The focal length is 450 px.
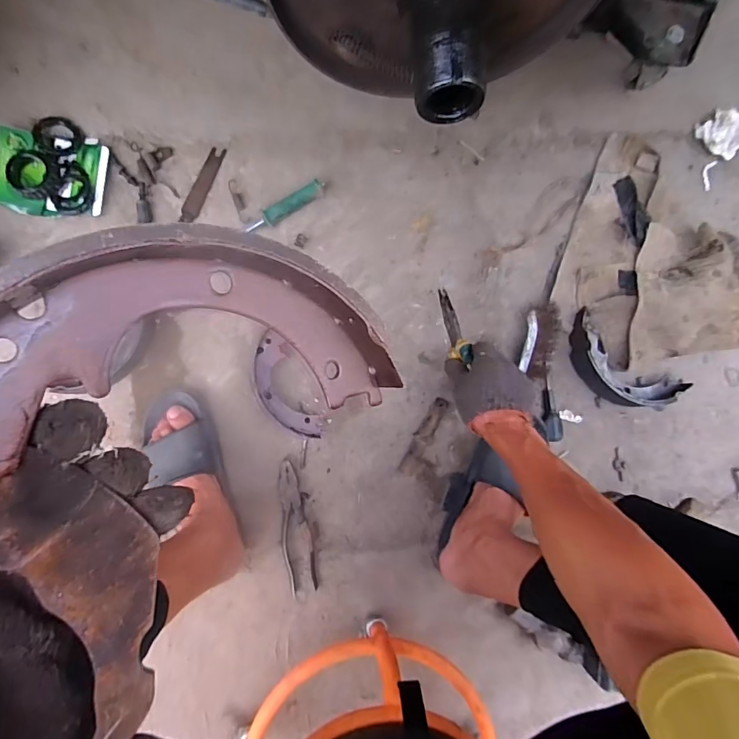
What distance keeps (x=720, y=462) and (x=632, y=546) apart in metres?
0.559

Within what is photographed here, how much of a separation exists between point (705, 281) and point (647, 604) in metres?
0.545

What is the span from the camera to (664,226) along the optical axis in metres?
0.741

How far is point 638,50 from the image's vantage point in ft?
2.186

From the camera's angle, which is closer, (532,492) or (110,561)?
(110,561)

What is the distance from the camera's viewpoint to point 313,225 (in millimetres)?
679

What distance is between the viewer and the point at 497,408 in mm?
557

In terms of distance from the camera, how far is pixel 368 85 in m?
0.386

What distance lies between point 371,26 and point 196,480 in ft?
1.775

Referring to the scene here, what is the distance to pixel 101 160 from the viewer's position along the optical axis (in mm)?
632

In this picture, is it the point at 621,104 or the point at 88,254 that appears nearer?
the point at 88,254

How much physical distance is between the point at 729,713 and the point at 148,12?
95.2cm

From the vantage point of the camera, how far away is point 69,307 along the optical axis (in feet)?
0.507

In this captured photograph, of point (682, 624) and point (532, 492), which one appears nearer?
point (682, 624)

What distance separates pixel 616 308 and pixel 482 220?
0.249 metres

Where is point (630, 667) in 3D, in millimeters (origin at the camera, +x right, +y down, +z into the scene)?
(181, 208, 330)

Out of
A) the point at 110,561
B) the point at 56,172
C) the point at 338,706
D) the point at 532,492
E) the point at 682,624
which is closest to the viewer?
the point at 110,561

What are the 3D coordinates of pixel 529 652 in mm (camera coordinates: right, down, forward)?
(245, 440, 722)

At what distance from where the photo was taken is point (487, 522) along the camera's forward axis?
24.56 inches

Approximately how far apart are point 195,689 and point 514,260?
81.3 centimetres

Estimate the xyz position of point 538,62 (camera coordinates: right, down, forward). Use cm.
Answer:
(26.2, -48.2, 70.5)

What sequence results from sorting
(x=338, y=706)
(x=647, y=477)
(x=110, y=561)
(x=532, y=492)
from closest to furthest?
(x=110, y=561) < (x=532, y=492) < (x=338, y=706) < (x=647, y=477)

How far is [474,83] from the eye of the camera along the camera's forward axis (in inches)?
10.53
